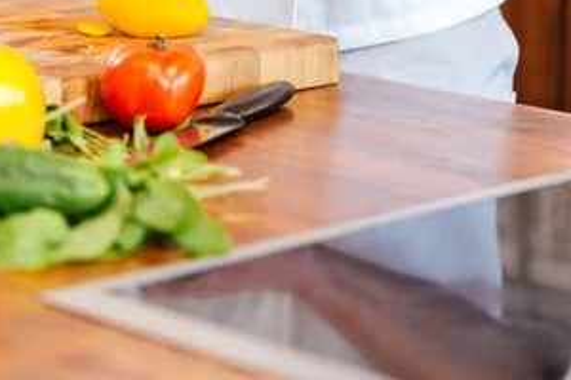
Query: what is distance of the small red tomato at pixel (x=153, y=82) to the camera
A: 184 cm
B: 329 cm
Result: A
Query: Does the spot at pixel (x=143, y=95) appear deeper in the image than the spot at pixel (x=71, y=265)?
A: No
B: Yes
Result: B
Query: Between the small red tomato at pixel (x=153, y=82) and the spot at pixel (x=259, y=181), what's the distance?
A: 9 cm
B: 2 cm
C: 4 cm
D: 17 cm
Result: D
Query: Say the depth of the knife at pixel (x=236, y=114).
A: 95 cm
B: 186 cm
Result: B
